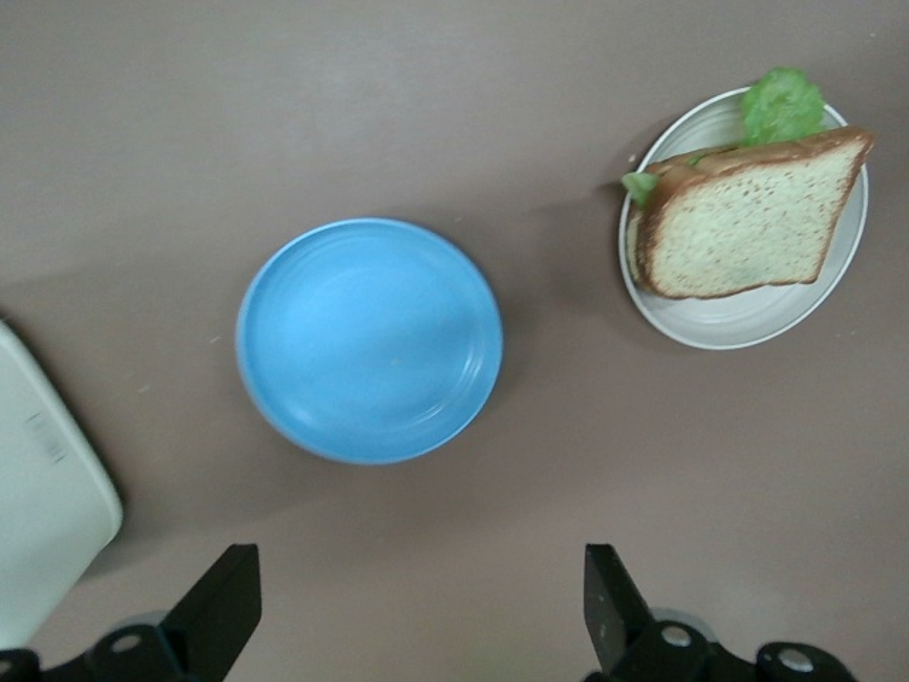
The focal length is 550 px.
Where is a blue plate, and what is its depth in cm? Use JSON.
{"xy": [371, 326], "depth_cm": 43.8}
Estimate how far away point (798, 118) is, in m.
0.389
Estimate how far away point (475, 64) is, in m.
0.387
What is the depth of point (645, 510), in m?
0.532
